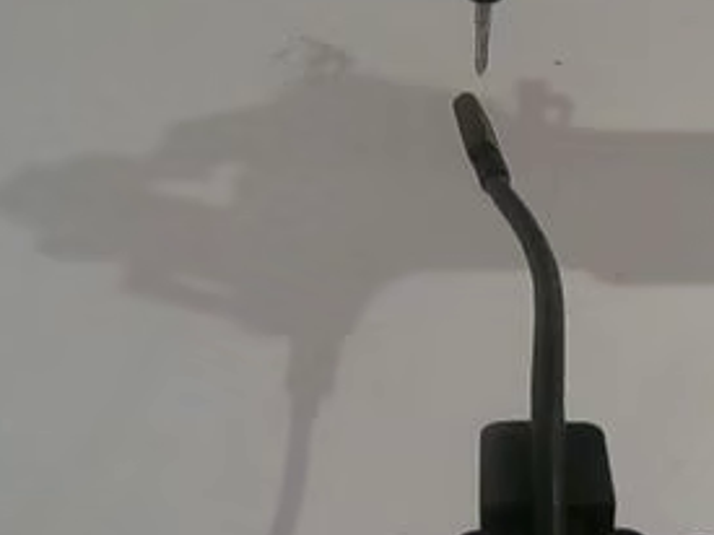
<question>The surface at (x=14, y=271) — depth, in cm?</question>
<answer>~40.3 centimeters.</answer>
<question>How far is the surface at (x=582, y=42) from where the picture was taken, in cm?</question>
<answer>~44.9 centimeters.</answer>
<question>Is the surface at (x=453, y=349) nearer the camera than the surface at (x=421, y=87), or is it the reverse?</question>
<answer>The surface at (x=453, y=349).</answer>
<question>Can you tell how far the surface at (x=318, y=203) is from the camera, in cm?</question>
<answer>~41.5 centimeters.</answer>
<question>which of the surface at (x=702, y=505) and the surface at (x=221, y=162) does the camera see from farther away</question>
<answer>The surface at (x=221, y=162).</answer>
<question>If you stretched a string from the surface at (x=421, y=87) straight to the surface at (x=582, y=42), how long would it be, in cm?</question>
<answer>~7.3 centimeters.</answer>
